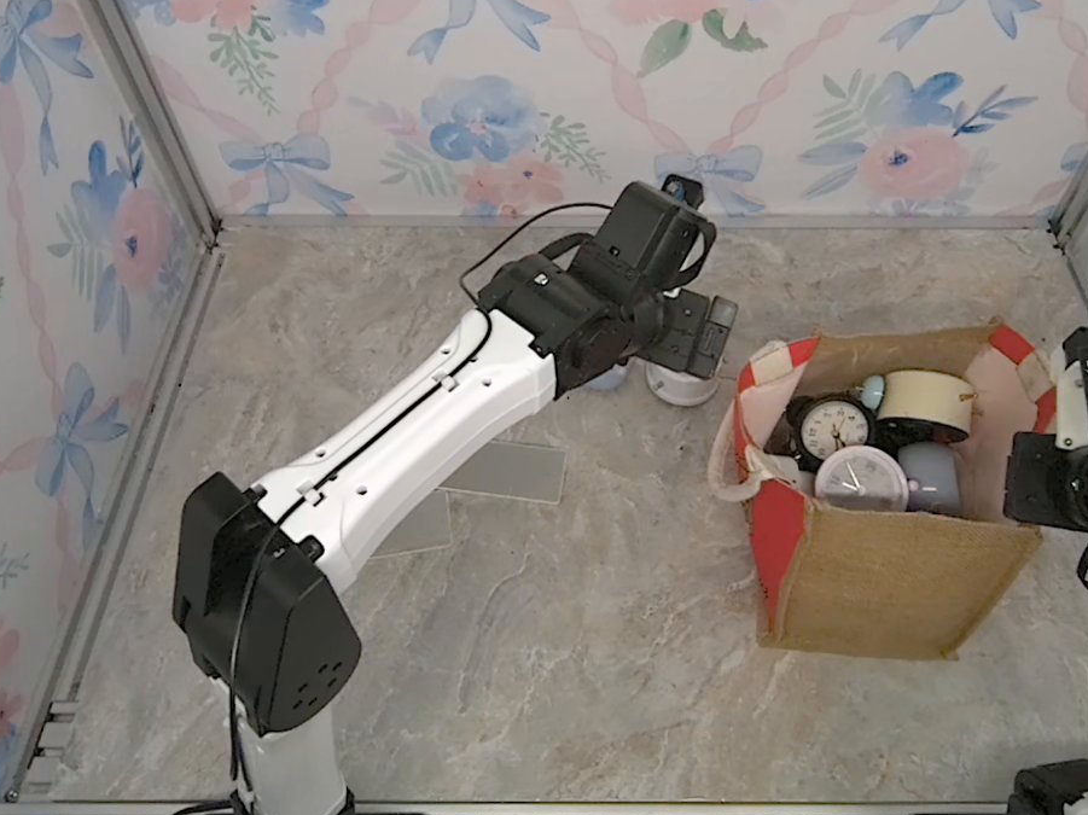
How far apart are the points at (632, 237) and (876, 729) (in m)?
0.546
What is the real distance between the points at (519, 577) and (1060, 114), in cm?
87.2
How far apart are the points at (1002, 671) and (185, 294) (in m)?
1.071
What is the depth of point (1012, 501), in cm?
65.1
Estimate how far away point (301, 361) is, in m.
1.088
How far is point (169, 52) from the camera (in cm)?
106.0
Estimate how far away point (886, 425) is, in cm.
88.3
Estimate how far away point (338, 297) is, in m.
1.152
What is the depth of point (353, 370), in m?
1.083
